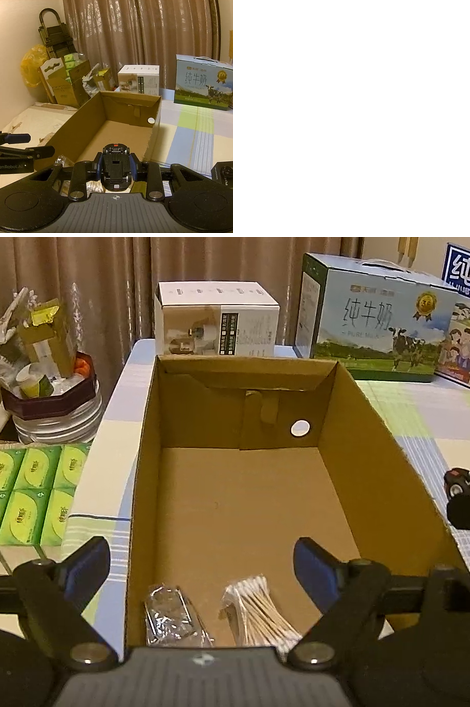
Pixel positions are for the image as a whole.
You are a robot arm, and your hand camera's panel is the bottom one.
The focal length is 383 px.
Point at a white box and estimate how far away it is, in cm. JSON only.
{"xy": [216, 318], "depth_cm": 55.4}
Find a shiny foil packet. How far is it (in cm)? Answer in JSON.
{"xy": [170, 615], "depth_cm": 23.4}
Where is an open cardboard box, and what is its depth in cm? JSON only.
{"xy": [377, 434], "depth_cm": 33.1}
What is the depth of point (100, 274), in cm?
143.1
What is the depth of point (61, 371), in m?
1.035
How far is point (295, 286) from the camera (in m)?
1.422
